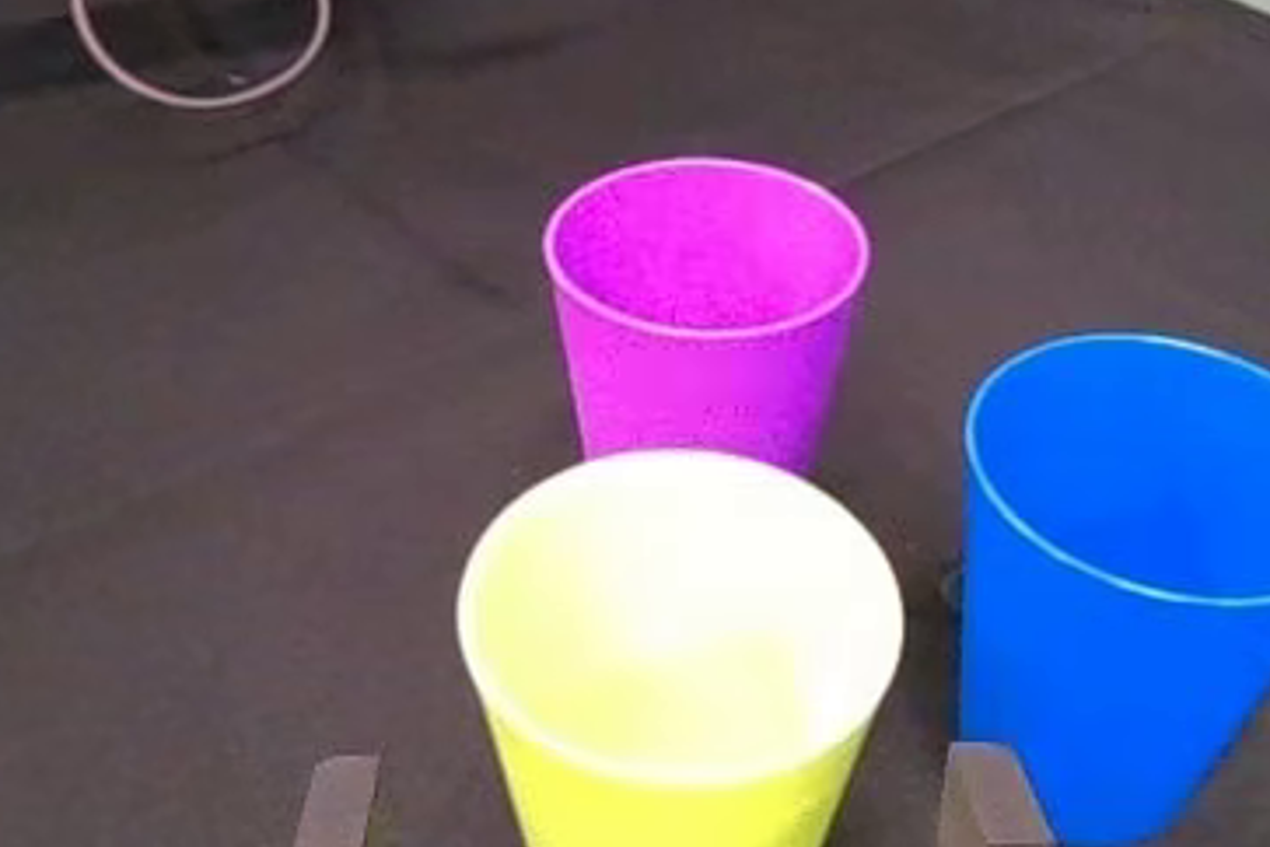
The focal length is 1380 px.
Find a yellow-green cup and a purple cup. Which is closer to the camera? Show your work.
Yellow-green cup: pixel (683, 621), depth ≈ 23.4 cm
Purple cup: pixel (708, 278), depth ≈ 31.6 cm
Comparison: 23.4 < 31.6
Answer: yellow-green cup
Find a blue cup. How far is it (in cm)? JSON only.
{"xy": [1173, 509], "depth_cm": 26.0}
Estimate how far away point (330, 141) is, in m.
0.471
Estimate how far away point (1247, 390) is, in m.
0.240
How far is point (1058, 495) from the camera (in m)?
0.265
